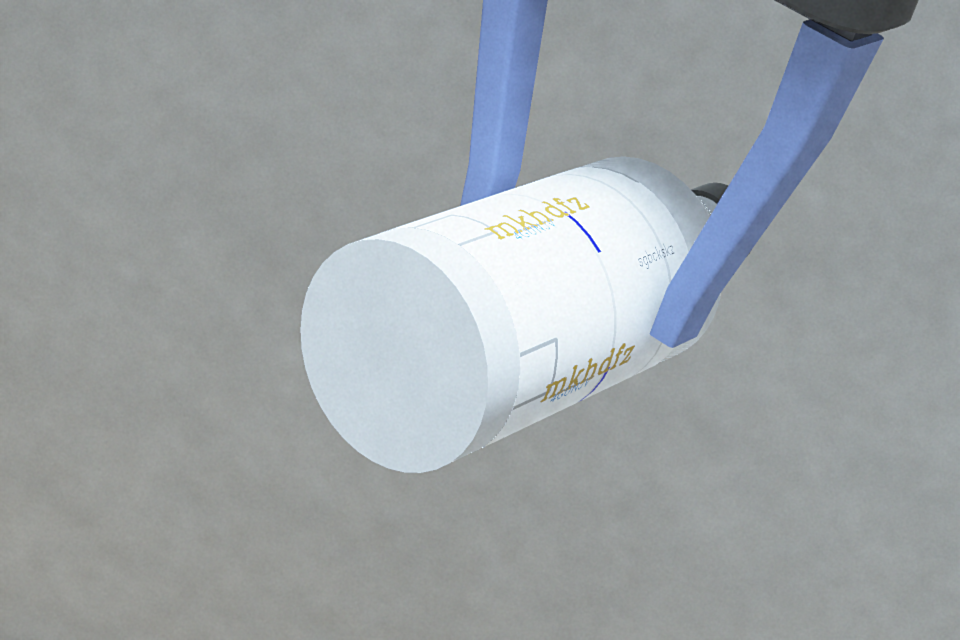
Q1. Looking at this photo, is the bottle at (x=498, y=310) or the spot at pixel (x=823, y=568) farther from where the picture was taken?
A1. spot at pixel (x=823, y=568)

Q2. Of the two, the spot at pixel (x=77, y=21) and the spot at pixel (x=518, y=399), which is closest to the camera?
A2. spot at pixel (x=518, y=399)

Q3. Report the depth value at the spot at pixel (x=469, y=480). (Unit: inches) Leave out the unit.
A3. 50.1

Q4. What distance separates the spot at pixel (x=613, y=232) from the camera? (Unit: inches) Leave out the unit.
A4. 25.8

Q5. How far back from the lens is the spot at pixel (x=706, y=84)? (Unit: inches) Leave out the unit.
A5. 37.2

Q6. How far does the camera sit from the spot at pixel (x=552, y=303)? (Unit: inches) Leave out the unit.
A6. 24.5

